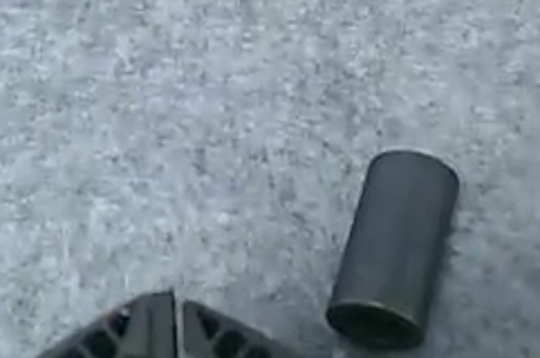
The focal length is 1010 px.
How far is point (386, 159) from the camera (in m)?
0.195
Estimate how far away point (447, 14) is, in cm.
23.1
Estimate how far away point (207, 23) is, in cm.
22.9
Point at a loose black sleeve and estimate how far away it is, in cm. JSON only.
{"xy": [397, 249], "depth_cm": 18.1}
